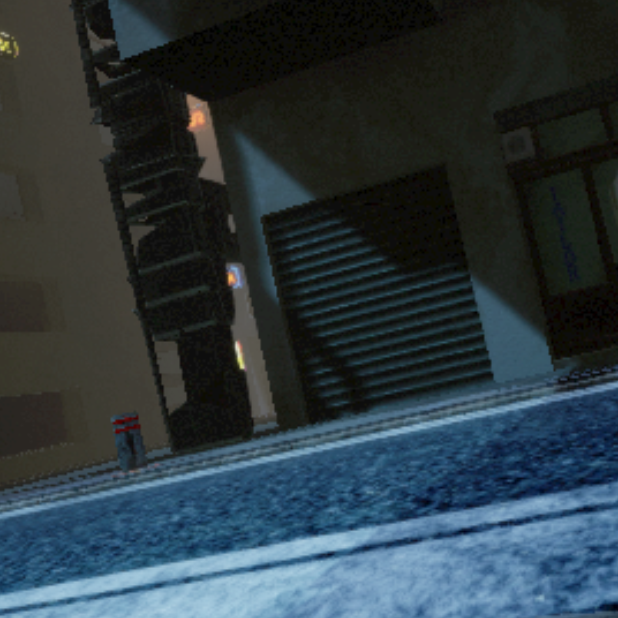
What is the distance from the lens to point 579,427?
2789mm

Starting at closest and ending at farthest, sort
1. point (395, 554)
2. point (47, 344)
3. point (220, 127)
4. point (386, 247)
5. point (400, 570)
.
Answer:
point (400, 570) → point (395, 554) → point (386, 247) → point (220, 127) → point (47, 344)

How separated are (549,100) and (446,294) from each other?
240cm

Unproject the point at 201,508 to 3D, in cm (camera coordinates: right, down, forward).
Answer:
(-43, 87, 336)

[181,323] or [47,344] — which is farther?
[47,344]

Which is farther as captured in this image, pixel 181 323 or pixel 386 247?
pixel 181 323

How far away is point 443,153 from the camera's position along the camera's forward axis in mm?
8058

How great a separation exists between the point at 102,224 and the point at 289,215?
53.7ft

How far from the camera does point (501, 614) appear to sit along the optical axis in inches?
43.1

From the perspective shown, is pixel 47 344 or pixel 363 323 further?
pixel 47 344

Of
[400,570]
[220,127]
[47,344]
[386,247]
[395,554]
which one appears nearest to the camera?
[400,570]

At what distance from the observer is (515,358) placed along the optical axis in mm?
7672

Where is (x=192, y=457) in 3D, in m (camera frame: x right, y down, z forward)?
(-1.04, 1.44, 7.47)

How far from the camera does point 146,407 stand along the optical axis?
23.8m

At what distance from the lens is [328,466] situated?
12.4ft

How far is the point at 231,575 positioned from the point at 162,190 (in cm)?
822

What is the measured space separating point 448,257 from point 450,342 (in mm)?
954

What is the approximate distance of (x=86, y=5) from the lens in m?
10.2

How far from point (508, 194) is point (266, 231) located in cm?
294

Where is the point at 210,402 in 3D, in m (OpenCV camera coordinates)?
(-1.08, 1.13, 9.30)

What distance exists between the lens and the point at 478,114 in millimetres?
7892

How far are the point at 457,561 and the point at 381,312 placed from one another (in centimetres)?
715

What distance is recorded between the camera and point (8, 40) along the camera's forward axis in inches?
893
